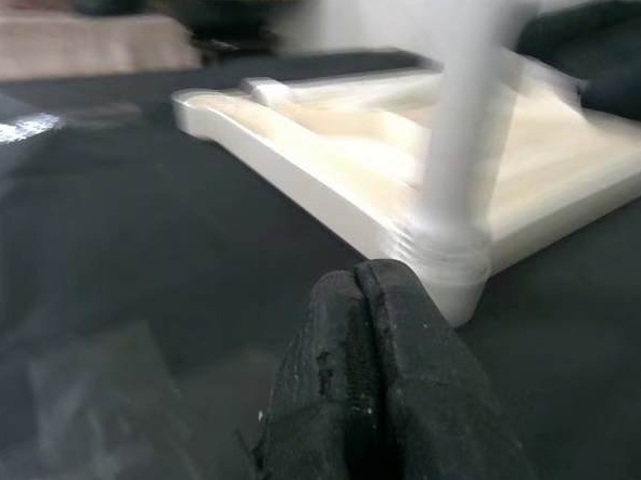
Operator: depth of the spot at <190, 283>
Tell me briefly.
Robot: Approximately 29.3 centimeters.
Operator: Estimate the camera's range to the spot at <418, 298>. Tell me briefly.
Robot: The camera is 7.6 centimeters from the spot at <418, 298>.
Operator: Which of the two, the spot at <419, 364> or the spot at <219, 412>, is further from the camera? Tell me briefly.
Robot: The spot at <219, 412> is more distant.
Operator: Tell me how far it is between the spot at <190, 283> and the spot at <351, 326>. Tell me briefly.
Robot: ~24.0 centimeters
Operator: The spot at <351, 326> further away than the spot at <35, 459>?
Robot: no
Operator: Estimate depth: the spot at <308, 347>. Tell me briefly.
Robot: It's 7.0 centimeters away.
